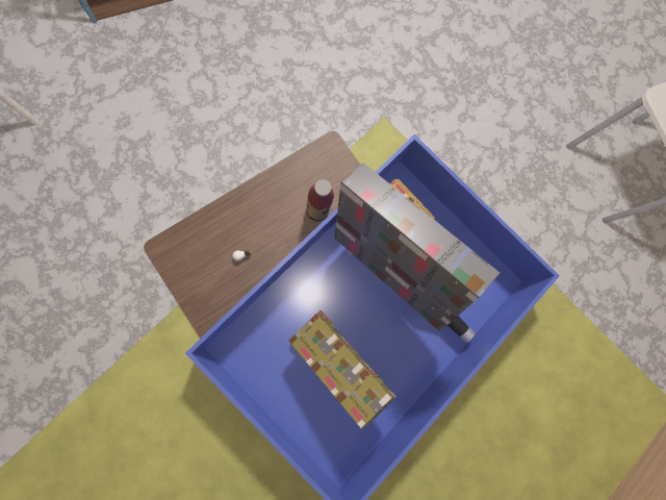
16 inches: is the bottle at x=319, y=200 farther than that from the camera?
=> yes
60 inches: is the box at x=342, y=370 farther than that from the camera?
=> no
20 inches: is point x=274, y=346 farther than that from the camera?
=> yes
20 inches: is point x=288, y=410 farther than that from the camera?
=> yes
10 inches: is point x=297, y=233 farther than that from the camera?
=> yes
10 inches: is point x=408, y=242 farther than that from the camera?
=> yes
Camera-to-point x=209, y=354 range? Use inches.
=> 33.0 inches
